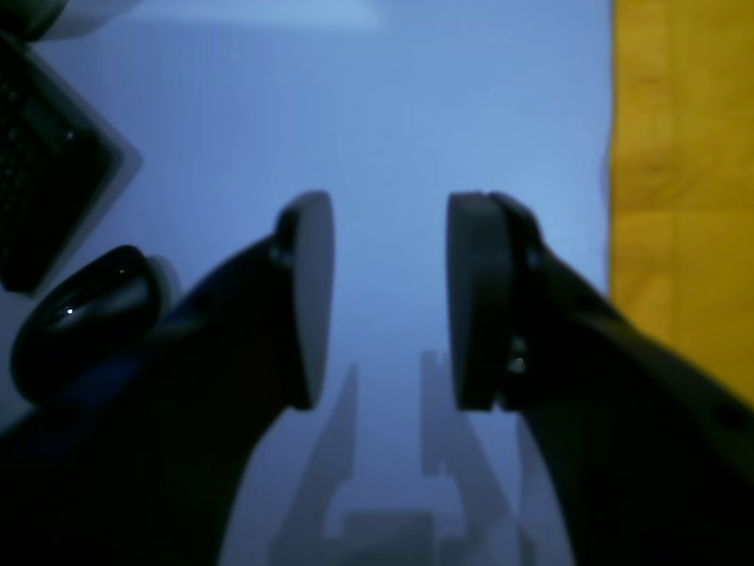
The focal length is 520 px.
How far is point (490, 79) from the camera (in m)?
0.25
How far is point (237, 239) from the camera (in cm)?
29.7
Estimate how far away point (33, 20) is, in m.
0.47
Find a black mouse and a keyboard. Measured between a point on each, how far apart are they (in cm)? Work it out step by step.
Black mouse: at (99, 309), depth ≈ 29.6 cm
Keyboard: at (15, 142), depth ≈ 37.7 cm
Difference across the image ≈ 15.9 cm
Depth difference = 37.7 - 29.6 = 8.1 cm
Total distance = √(difference across the image² + depth difference²) = √(15.9² + 8.1²) = 17.8 cm
